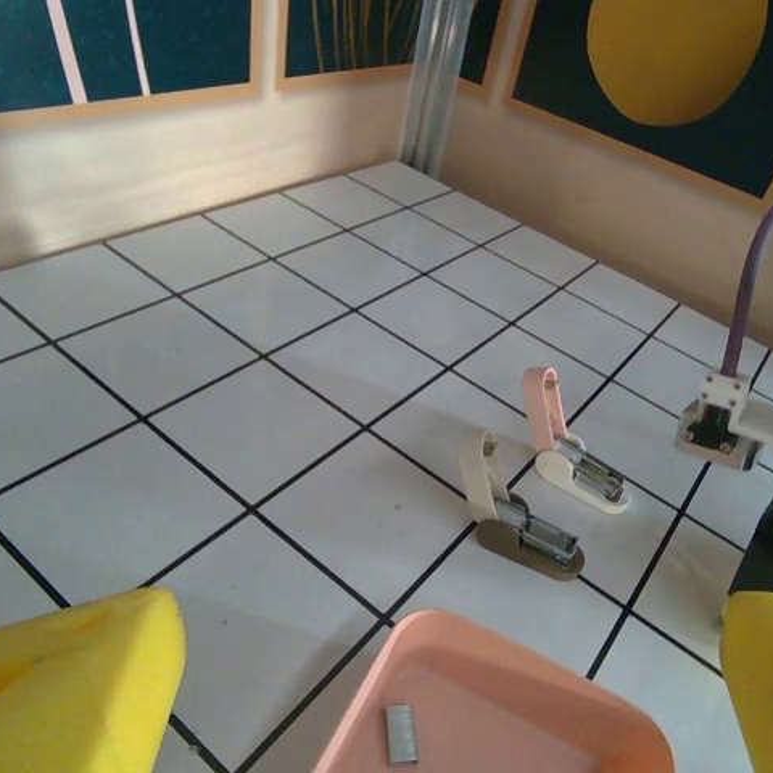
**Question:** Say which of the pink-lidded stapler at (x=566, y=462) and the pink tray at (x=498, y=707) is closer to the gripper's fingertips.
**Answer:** That would be the pink tray.

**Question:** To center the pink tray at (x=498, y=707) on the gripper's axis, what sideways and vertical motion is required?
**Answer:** The in-plane displacement from the gripper axis to the pink tray at (x=498, y=707) amounts to 1.0 inches right and 7.9 inches down.

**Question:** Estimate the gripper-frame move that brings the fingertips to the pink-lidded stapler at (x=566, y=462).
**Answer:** It's 3.1 inches right, 6.2 inches down and 11.2 inches forward in the gripper's frame.

